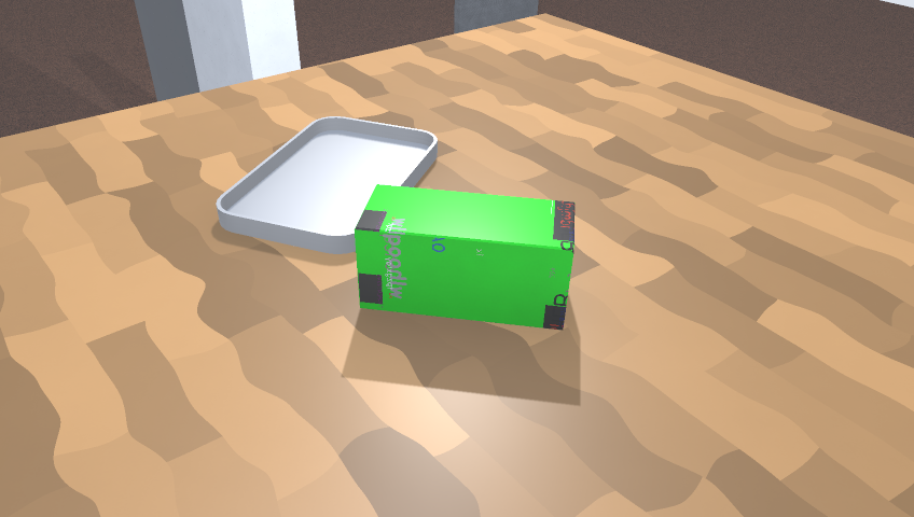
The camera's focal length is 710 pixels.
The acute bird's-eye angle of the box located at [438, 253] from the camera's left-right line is 8 degrees.
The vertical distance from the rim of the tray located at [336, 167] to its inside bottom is 10 mm.
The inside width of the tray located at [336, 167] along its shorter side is 89 mm.
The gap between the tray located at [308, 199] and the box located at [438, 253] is 16 mm.
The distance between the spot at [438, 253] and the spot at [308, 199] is 139 mm.
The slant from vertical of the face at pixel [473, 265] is 0 degrees.
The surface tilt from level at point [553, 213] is 0 degrees.
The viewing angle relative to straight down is 55 degrees.
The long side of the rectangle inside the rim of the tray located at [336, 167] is 140 mm.
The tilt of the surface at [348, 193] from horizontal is 0 degrees.
